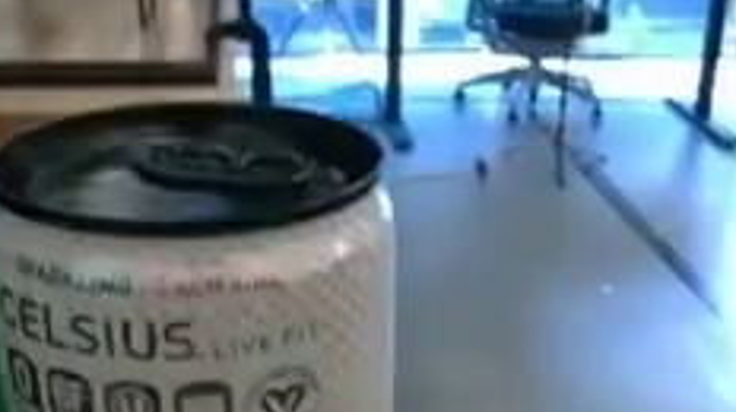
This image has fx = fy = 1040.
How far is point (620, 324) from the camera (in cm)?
274.2
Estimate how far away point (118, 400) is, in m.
0.134
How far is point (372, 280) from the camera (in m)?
0.141
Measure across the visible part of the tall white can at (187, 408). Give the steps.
True span ~ 5.3 cm
Opposite edges: (11, 408), (391, 408)
Apparent span = 391 - 11 = 380 px
